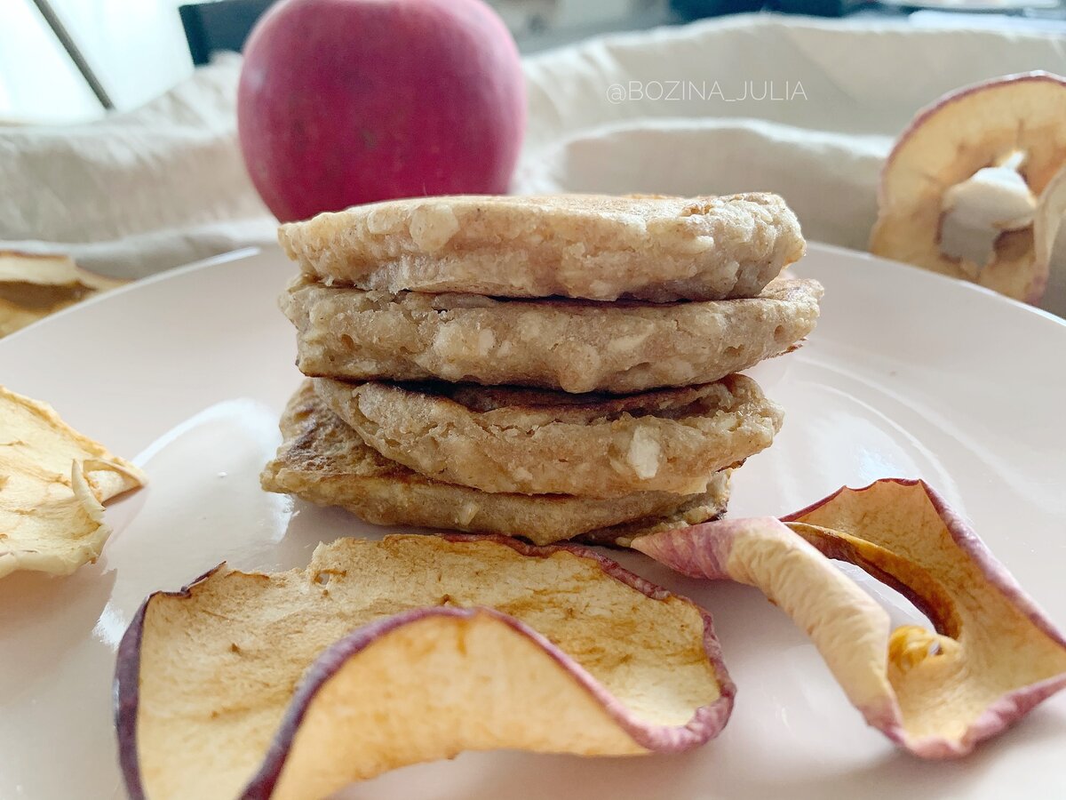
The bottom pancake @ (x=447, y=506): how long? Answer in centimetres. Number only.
8
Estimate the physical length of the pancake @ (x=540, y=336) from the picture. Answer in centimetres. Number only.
8
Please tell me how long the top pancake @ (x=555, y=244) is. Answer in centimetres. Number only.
8
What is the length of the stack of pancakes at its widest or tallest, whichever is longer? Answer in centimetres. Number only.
8
